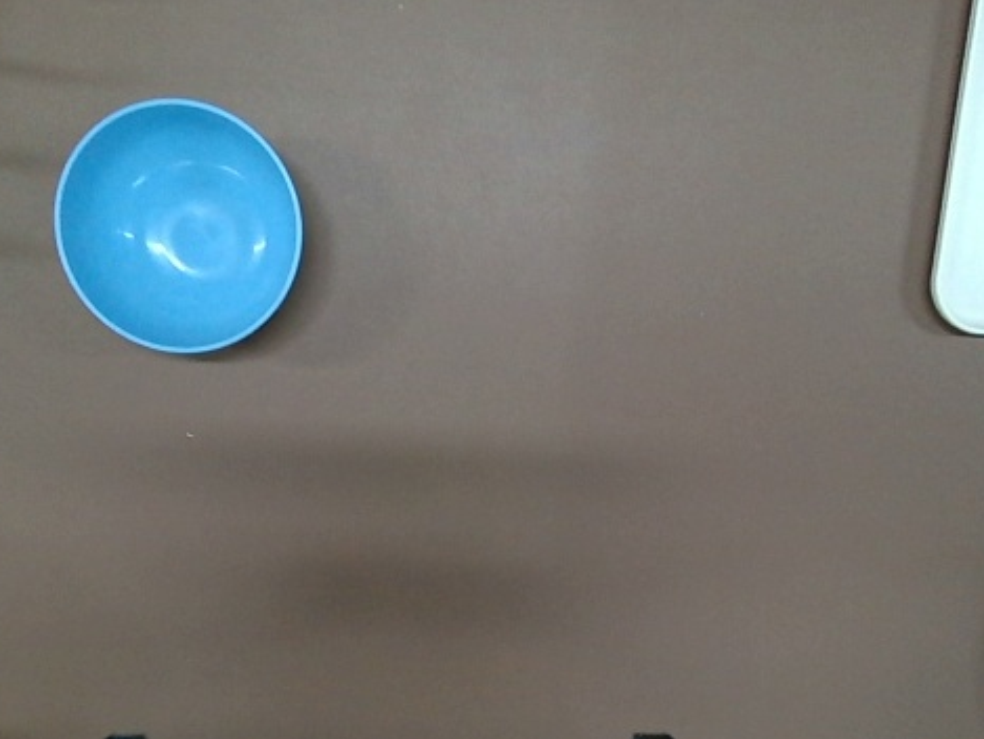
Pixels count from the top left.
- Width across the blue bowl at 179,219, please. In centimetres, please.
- 13.4 cm.
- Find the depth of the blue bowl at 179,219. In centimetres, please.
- 47.9 cm.
